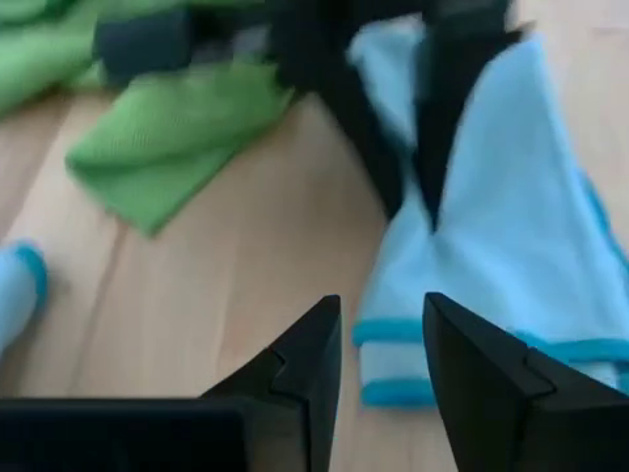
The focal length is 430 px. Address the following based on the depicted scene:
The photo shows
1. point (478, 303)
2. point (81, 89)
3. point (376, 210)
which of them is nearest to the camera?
point (478, 303)

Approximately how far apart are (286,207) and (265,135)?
4.3cm

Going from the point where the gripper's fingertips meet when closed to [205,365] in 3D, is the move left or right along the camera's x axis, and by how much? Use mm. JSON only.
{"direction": "left", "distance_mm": 55}

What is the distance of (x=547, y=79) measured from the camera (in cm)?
20.2

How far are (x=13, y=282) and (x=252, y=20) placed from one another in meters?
0.122

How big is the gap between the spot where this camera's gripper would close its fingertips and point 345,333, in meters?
0.050

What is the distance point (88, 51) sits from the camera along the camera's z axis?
0.207 meters

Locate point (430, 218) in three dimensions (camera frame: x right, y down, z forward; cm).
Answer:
(4.8, -0.7, 17.2)

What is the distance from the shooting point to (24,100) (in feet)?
0.684

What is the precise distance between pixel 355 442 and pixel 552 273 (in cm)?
9.6

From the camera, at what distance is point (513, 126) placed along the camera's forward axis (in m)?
0.193

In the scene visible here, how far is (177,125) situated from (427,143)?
106 mm

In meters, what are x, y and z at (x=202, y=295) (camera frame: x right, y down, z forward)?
(-0.042, 0.023, 0.164)

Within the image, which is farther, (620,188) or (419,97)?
(620,188)

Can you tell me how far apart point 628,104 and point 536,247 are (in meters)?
0.121

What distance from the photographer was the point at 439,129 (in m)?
0.154

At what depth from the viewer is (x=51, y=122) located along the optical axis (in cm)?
20.9

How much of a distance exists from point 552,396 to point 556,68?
0.233 metres

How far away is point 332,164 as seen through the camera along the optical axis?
0.195 m

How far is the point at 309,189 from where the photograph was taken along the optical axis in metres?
0.188

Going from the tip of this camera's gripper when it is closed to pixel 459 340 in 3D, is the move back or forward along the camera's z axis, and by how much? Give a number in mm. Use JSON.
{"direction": "back", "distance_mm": 30}

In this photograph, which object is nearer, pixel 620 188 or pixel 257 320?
pixel 257 320

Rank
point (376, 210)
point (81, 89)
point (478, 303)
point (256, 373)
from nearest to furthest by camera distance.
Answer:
1. point (256, 373)
2. point (478, 303)
3. point (376, 210)
4. point (81, 89)

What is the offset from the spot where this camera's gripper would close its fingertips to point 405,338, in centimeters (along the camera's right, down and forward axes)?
(1.4, 1.6, 3.6)

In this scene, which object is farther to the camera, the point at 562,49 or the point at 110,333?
the point at 562,49

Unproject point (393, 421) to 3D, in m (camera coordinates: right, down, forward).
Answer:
(0.027, 0.062, 0.140)

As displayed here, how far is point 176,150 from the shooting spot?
0.187 m
